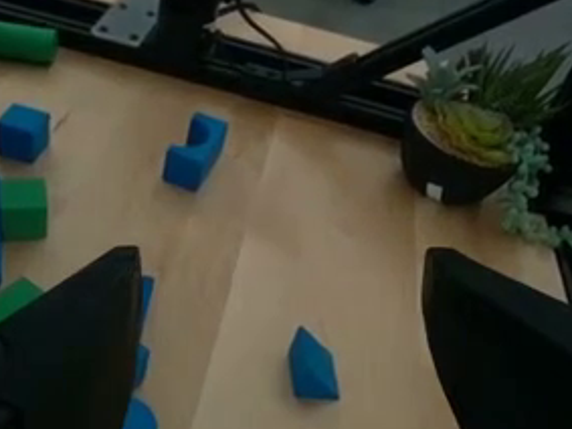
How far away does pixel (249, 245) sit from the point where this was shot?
47.7 centimetres
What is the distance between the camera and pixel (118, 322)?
8.8 centimetres
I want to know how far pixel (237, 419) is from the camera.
37.4 centimetres
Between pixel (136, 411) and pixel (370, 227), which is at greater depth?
pixel (370, 227)
